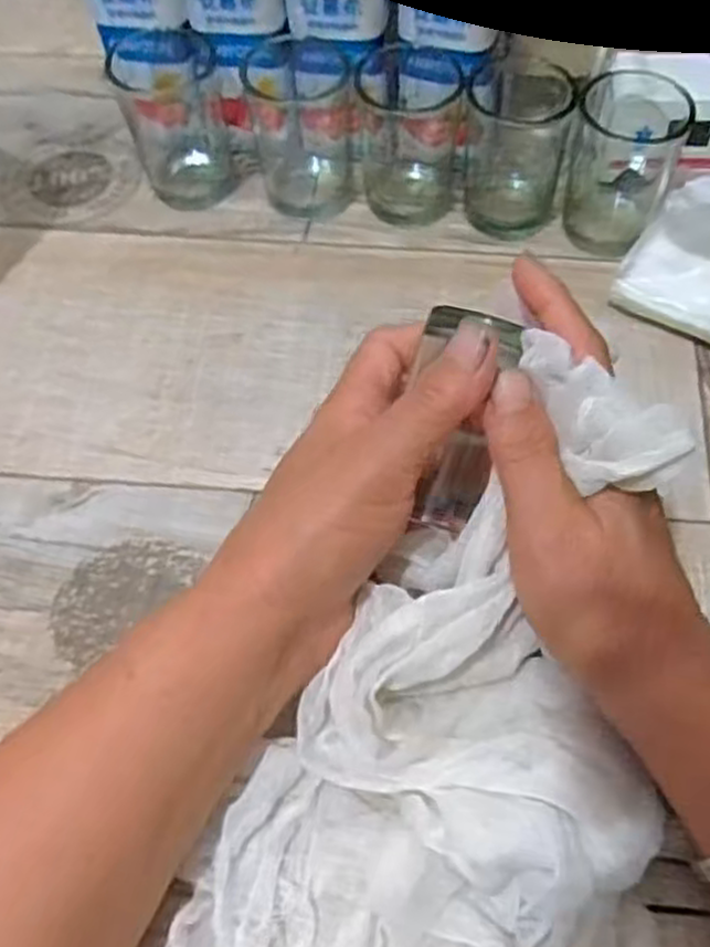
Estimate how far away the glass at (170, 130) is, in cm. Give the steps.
Edge pixels: (137, 30), (209, 208)
Physical size ≈ 10.1 cm
Apparent size = √((209 - 137)² + (208 - 30)²) = 192 px
Focal length ≈ 830 px
Distance = focal length × physical size / apparent size = 830 × 10.1 / 192 = 43.7 cm
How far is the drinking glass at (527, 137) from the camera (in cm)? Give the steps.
Edge pixels: (527, 58), (504, 240)
Physical size ≈ 9.4 cm
Apparent size = √((527 - 504)² + (240 - 58)²) = 183 px
Distance = focal length × physical size / apparent size = 830 × 9.4 / 183 = 42.6 cm
